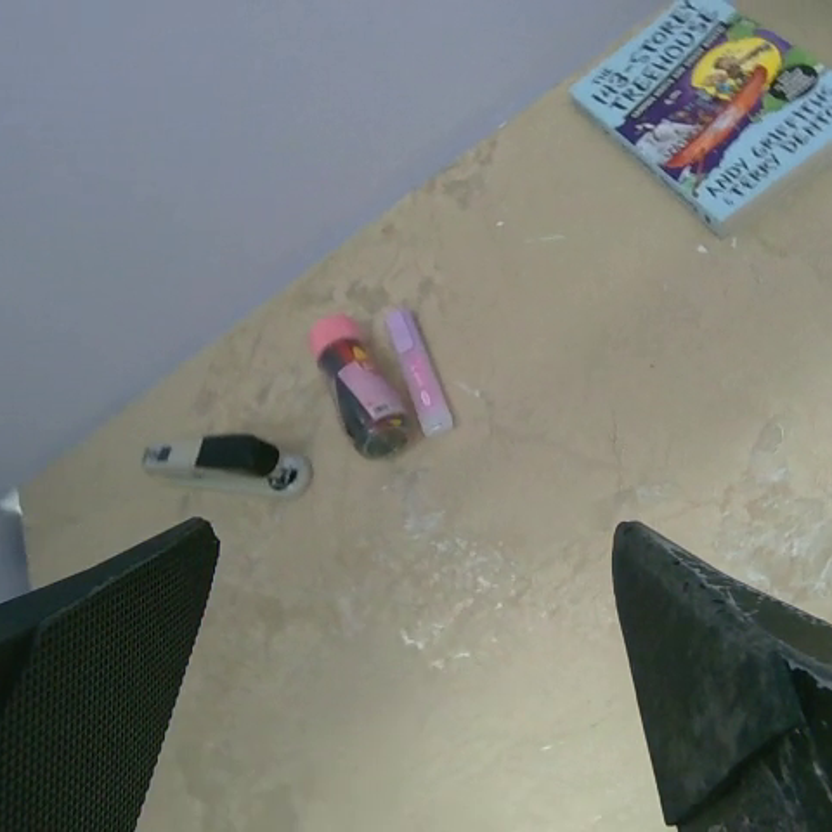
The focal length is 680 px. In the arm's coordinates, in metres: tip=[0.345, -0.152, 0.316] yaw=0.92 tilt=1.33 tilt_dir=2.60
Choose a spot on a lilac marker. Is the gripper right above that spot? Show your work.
Lilac marker: pixel (435, 420)
Going straight down, the gripper lands at: (629, 679)
Error right in the picture ≈ -0.117 m
Error up in the picture ≈ 0.183 m
Picture right, in the arm's axes = (cos(yaw), sin(yaw)) = (cos(0.92), sin(0.92)) = (0.606, 0.796)
Picture up, in the arm's axes = (-sin(yaw), cos(yaw)) = (-0.796, 0.606)
Move = error right · picture right + error up · picture up = -0.117 · (0.606, 0.796) + 0.183 · (-0.796, 0.606) = (-0.217, 0.018) m
Goal = tip + move = (0.345, -0.152) + (-0.217, 0.018) = (0.128, -0.134) m
Distance to move = √((-0.217)² + 0.018²) = 0.218 m
Lined up (within 0.02 m)? 0.218 ≥ 0.02, so no
